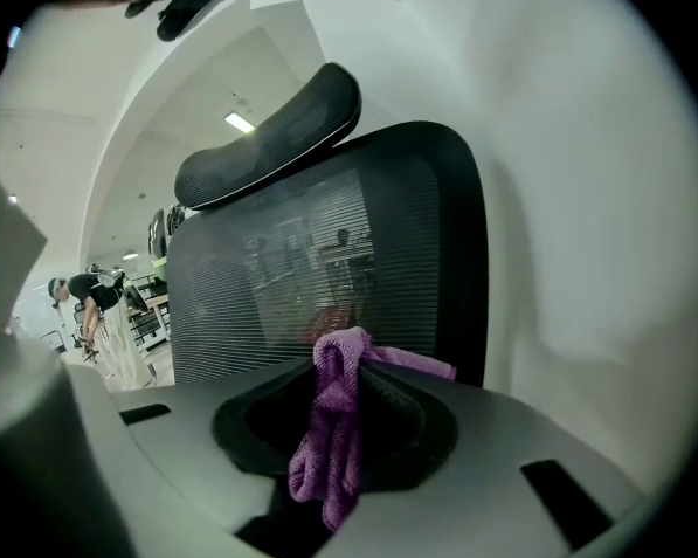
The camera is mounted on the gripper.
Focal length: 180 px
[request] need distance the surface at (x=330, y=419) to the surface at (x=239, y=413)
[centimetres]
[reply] Around 6.2 cm.
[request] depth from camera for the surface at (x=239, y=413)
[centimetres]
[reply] Around 4.5 cm.
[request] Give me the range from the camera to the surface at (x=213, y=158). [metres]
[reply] Around 0.250 m.
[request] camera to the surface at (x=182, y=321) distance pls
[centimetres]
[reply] Around 23.8 cm.
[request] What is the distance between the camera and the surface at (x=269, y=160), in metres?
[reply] Around 0.229 m.
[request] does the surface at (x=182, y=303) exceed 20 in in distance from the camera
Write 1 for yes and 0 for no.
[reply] 0
